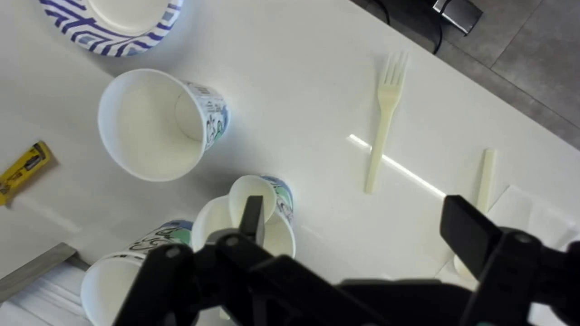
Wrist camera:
3D distance between the patterned plate at pixel [108, 47] and the point at [301, 306] (inches): 13.2
the patterned plate at pixel [108, 47] camera range (inches): 12.7
distance camera to the point at [269, 116] (inches): 14.2
the pale fork at pixel [384, 120] z distance from camera (inches): 13.7
distance between the point at [65, 291] and the pale plastic spoon at pixel [242, 186] (inches): 11.5
